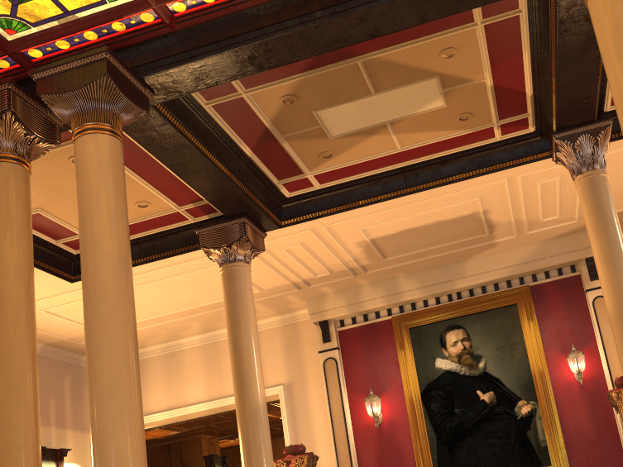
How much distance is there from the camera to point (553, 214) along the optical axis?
11.1 m

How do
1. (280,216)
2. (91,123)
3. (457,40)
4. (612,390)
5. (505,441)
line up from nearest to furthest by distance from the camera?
(91,123) → (457,40) → (612,390) → (280,216) → (505,441)

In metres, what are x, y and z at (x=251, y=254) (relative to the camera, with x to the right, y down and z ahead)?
(-0.71, 0.27, 8.94)

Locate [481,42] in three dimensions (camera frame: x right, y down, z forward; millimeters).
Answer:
(1543, -1745, 6762)

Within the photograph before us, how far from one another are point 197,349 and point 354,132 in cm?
769

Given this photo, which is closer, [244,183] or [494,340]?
[244,183]

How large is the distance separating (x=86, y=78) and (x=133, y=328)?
6.35 feet

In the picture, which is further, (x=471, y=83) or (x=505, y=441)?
(x=505, y=441)

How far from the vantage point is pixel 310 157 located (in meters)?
8.36

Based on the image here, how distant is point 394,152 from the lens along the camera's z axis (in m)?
8.43

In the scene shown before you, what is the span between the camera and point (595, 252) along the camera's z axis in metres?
7.47

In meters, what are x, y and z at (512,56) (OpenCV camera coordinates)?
(1.92, -1.70, 7.05)

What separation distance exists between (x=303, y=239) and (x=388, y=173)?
2.31 metres

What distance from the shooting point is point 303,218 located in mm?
9186

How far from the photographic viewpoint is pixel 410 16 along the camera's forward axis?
5.91 m

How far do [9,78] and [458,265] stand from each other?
8.28 m

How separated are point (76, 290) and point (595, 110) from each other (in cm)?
782

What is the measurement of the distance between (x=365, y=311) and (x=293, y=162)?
527cm

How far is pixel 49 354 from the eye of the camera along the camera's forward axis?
13717mm

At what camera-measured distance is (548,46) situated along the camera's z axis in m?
6.65

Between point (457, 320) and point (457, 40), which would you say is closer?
point (457, 40)

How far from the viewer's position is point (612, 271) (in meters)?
7.25

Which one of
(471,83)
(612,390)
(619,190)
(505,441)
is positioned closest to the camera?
(471,83)
